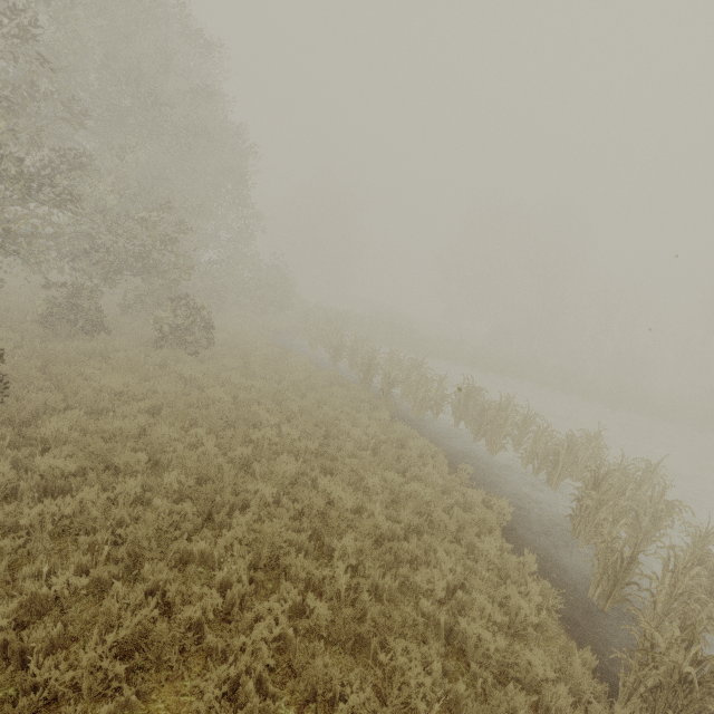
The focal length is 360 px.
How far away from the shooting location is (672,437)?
69.2 feet

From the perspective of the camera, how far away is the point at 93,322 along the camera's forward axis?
1401cm

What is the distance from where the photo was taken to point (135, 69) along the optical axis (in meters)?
13.8

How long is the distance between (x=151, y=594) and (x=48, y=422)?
16.2ft

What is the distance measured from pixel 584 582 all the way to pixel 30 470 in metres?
10.8

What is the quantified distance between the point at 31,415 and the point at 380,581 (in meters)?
7.91

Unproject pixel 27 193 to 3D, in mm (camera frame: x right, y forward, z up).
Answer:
(-7546, 8172, 3741)

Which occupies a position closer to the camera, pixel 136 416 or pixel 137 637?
pixel 137 637

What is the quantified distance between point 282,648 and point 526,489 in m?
8.32

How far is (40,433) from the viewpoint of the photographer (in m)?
7.25

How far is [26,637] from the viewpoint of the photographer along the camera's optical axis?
3756mm

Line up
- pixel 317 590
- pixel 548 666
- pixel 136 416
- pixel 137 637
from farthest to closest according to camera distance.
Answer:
1. pixel 136 416
2. pixel 317 590
3. pixel 548 666
4. pixel 137 637

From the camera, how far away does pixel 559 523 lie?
29.8 ft

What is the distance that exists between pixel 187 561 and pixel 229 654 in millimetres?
1670

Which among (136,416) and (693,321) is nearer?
(136,416)

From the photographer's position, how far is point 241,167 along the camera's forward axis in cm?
2050

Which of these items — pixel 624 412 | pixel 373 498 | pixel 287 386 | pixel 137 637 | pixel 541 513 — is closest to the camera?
pixel 137 637

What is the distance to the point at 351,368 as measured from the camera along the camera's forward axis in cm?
1791

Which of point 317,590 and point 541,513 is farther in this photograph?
point 541,513

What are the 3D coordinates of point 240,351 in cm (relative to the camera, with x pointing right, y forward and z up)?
(-505, 1548, 22)

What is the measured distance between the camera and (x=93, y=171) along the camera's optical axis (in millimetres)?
12055
